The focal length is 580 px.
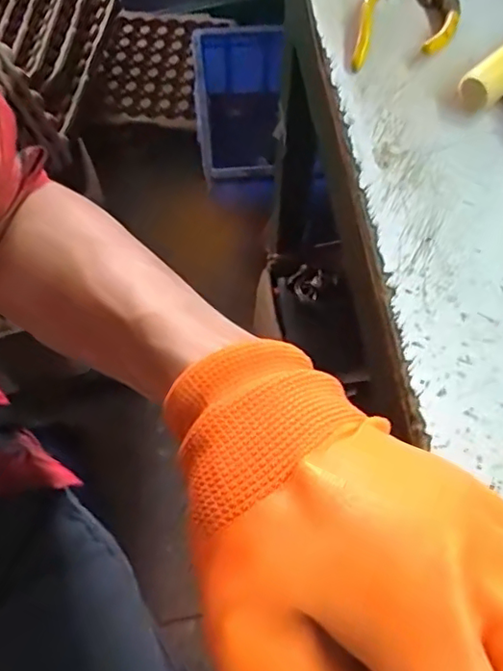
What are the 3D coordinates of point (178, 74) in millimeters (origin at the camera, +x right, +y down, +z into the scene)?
(-159, -565, 1215)

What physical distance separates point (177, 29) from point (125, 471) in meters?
0.964

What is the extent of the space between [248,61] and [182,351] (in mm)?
956

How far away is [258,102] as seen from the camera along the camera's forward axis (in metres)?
1.077

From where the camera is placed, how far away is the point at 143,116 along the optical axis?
1155mm

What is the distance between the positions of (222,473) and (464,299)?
0.164m

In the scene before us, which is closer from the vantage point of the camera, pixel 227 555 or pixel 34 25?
pixel 227 555

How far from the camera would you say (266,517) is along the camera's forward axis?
0.586 feet

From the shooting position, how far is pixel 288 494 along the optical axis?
7.09 inches

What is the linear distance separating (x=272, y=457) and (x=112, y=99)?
1.168 metres

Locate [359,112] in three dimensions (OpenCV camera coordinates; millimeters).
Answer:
(65, -134, 335)

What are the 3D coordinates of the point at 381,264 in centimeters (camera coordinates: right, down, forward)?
(6.7, -3.7, 29.6)

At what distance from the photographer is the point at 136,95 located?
1183 mm

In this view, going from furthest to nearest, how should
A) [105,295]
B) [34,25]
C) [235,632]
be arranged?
[34,25], [105,295], [235,632]

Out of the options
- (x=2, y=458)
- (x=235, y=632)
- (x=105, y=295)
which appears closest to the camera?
(x=235, y=632)

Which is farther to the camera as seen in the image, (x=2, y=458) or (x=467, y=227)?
(x=2, y=458)

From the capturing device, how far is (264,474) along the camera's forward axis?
0.189 meters

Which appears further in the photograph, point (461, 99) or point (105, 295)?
point (461, 99)

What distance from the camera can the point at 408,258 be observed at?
301 mm

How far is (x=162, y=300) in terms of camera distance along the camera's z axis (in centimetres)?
27.4

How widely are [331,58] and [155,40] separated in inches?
42.63

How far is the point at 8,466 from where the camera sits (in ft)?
1.327

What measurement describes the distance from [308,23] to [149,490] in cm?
78.5
